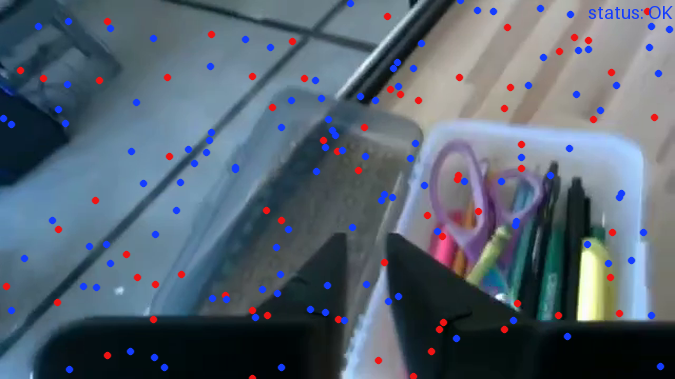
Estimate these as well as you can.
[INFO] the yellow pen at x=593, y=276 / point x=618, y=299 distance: 0.8 inches.
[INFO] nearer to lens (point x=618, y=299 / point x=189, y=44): Point x=618, y=299.
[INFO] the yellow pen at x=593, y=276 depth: 8.0 inches.
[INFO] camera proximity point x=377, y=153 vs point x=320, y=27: Point x=377, y=153.
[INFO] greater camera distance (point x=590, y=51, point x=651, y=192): Point x=590, y=51.
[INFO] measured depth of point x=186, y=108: 74.2 inches.
